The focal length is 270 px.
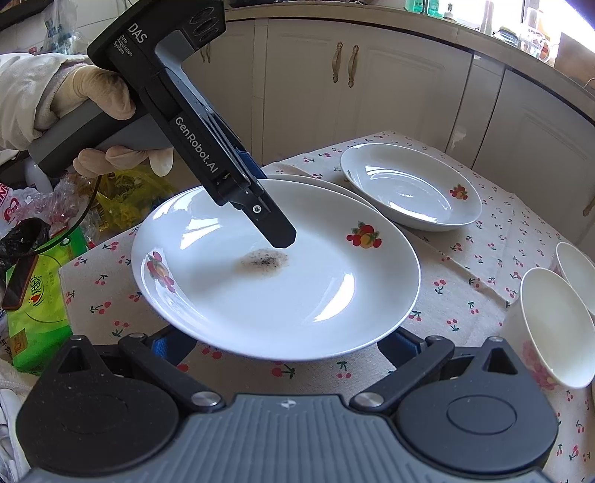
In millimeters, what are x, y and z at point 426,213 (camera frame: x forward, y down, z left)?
(296, -49, -163)

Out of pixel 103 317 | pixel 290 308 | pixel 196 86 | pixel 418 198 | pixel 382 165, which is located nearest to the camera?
pixel 290 308

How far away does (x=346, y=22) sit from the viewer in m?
0.600

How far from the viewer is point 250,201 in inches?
5.80

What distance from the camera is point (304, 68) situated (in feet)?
2.651

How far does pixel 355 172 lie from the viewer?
1.056 ft

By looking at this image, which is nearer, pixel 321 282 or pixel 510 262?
pixel 321 282

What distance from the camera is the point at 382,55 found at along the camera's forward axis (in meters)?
0.600

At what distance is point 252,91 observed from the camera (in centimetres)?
104.5

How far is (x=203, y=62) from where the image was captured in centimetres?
116.1

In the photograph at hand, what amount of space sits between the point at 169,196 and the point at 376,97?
859mm

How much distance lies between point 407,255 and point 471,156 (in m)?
0.645

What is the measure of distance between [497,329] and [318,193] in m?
0.197

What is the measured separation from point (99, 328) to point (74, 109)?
0.549 ft

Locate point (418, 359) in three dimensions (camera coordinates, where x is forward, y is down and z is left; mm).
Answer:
(73, 32, -40)

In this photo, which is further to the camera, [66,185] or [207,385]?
[66,185]

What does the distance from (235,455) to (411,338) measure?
0.281 ft

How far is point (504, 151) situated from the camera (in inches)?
19.55

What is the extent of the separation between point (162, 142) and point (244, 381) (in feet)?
0.546

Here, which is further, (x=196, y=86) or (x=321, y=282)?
(x=196, y=86)

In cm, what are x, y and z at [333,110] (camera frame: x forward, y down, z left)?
(83.0, -48.1, -15.0)

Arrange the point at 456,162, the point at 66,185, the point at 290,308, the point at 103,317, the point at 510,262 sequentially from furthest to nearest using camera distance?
the point at 66,185, the point at 456,162, the point at 510,262, the point at 103,317, the point at 290,308

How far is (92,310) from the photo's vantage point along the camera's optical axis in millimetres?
179
